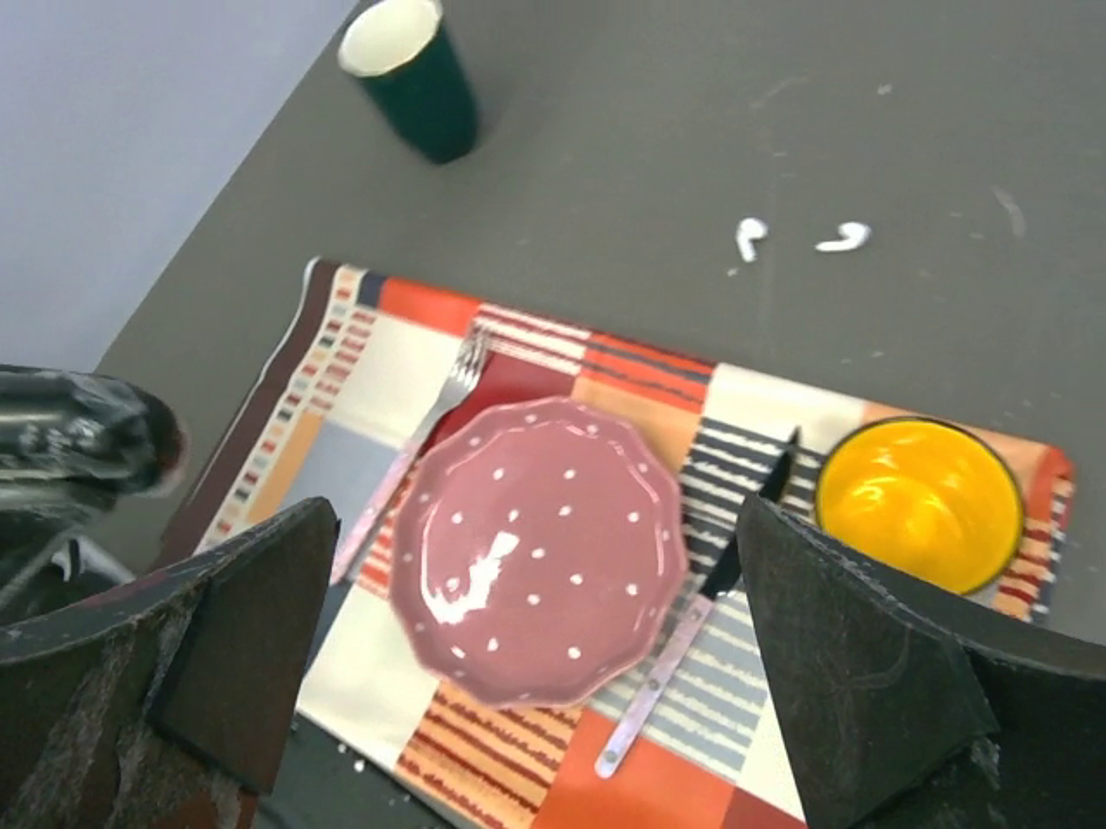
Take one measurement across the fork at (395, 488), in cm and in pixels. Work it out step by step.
Physical size ~ 20.5 cm
Endpoints: (341, 579), (487, 334)
Apparent size = sqrt((487 - 341)**2 + (579 - 334)**2) = 285 px
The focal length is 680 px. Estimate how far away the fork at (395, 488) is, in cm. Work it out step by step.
Distance from the camera = focal length * physical size / apparent size = 680 * 20.5 / 285 = 48.9 cm
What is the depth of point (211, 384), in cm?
58.7
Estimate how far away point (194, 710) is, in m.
0.089
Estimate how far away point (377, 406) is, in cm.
52.3
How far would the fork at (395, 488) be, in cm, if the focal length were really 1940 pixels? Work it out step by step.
Distance from the camera = focal length * physical size / apparent size = 1940 * 20.5 / 285 = 139.5 cm
